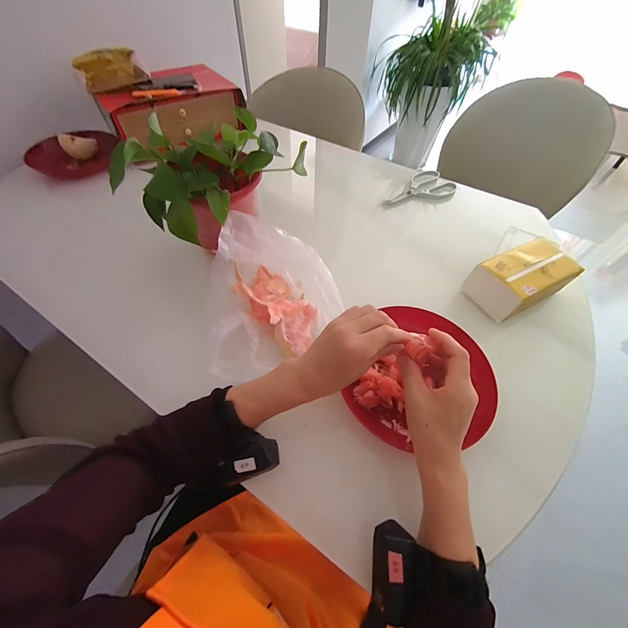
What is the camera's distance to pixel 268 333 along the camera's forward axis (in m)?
0.431

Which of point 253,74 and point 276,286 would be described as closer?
point 276,286

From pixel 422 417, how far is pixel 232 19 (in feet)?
4.305

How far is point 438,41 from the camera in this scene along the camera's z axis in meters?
1.421

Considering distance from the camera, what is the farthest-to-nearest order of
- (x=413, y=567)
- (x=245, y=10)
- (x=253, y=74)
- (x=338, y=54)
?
(x=253, y=74) > (x=245, y=10) > (x=338, y=54) > (x=413, y=567)

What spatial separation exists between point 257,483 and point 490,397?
0.315 metres

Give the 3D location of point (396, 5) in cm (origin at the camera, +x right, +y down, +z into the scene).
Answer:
(42.7, -160.0, 144.0)

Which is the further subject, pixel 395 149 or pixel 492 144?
pixel 395 149

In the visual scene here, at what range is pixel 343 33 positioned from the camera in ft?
5.149

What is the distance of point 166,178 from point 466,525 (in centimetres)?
50.3

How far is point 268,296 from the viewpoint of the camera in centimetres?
44.1

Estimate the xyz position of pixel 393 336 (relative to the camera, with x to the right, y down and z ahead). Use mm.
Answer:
(81, 23, 283)

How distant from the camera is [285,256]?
0.472 metres

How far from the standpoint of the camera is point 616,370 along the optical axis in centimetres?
177.6

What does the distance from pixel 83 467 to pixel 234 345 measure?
0.201 meters

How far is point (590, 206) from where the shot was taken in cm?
198.3

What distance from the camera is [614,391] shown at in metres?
1.761

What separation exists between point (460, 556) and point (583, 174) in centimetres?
111.4

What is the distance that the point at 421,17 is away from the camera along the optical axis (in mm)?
1539

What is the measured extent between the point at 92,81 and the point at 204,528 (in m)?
0.988

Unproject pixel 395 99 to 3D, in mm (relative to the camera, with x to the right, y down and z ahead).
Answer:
(479, -1258, 1628)

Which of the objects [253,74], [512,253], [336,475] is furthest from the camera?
[253,74]

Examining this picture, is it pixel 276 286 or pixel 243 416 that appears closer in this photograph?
pixel 243 416
